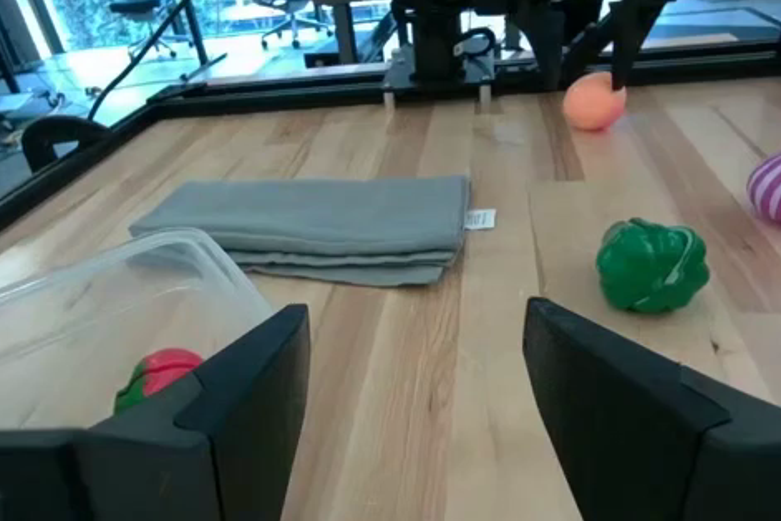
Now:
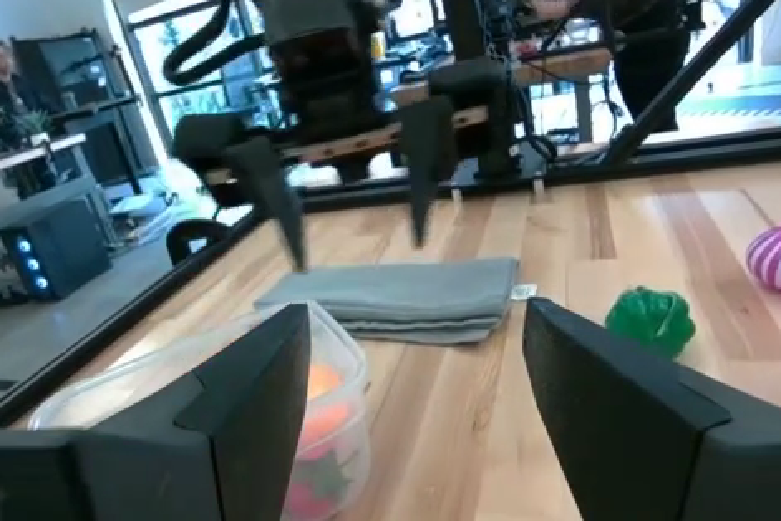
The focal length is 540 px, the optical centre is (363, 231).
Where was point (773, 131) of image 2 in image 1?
[740, 45]
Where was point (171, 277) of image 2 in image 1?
[23, 191]
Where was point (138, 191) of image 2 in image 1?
[15, 89]
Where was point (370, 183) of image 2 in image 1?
[286, 82]
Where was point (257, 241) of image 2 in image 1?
[143, 147]
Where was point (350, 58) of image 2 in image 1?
moved
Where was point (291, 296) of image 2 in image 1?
[181, 219]
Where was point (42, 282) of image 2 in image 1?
out of view
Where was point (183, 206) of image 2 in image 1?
[68, 108]
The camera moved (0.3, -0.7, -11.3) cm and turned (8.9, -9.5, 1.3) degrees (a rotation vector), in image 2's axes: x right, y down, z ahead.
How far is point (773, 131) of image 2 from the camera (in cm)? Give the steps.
In image 1: (740, 45)
Lens distortion: small
Corrected for the turn = (740, 45) rotated by (-8.9, 9.5, -1.3) degrees = (866, 105)
Parallax in x = 866 - 773 = 93 px
Pixels from centre = 866 - 363 = 503 px
Depth = (focal length * move right - pixels from centre * move ahead) / parallax = (540 * 0.3 - 503 * (-11.3)) / 93 = (162 - (-5683.9)) / 93 = 5845.9 / 93 = 62.9 cm
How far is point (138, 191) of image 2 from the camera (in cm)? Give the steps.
In image 1: (15, 89)
Lens distortion: small
Corrected for the turn = (15, 89) rotated by (-8.9, 9.5, -1.3) degrees = (136, 190)
Parallax in x = 136 - 138 = -2 px, too small to triangulate
Depth by eye: about 429.5 cm
